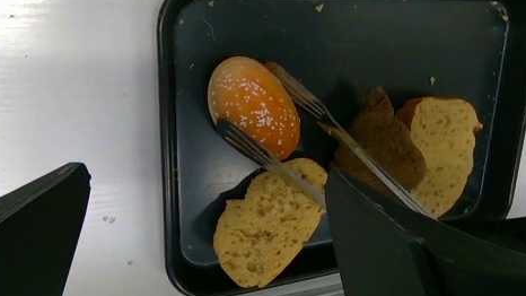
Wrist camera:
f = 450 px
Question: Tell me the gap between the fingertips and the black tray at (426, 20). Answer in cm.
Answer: 30.1

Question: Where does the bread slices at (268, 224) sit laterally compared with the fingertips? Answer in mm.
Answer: 40 to the right

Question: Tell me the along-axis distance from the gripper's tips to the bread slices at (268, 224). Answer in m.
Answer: 0.074

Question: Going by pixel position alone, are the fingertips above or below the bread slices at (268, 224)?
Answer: above

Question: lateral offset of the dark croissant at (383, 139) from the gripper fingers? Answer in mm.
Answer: 125 to the right

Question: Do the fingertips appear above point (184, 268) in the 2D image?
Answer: yes

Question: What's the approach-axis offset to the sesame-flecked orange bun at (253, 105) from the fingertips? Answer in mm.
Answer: 112

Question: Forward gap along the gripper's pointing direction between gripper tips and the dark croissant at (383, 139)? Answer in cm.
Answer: 12.1

